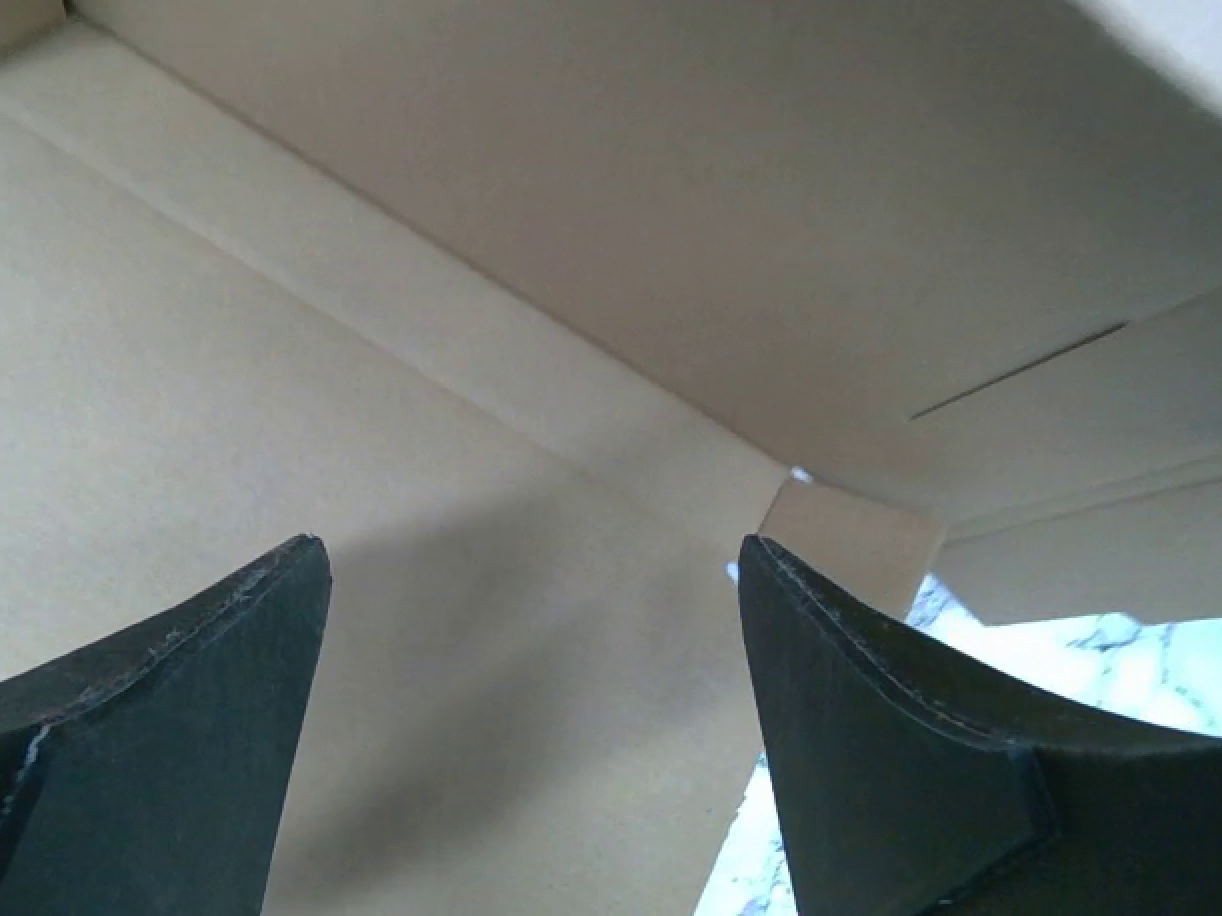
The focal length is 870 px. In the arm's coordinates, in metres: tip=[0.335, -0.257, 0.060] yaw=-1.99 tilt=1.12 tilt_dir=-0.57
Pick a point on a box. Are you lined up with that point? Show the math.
Box: at (419, 261)
Going straight down, the gripper lands at: (476, 574)
Offset right in the picture: about -0.016 m
Offset up in the picture: about 0.070 m
Picture right, in the arm's axes = (cos(yaw), sin(yaw)) = (cos(-1.99), sin(-1.99)) = (-0.407, -0.913)
Picture up, in the arm's axes = (-sin(yaw), cos(yaw)) = (0.913, -0.407)
Move = offset right * picture right + offset up * picture up = -0.016 * (-0.407, -0.913) + 0.070 * (0.913, -0.407) = (0.070, -0.014) m
Goal = tip + move = (0.335, -0.257) + (0.070, -0.014) = (0.405, -0.271) m
Length of the move = sqrt(0.070^2 + (-0.014)^2) = 0.071 m
Lined up (within 0.02 m)? 0.071 >= 0.02, so no
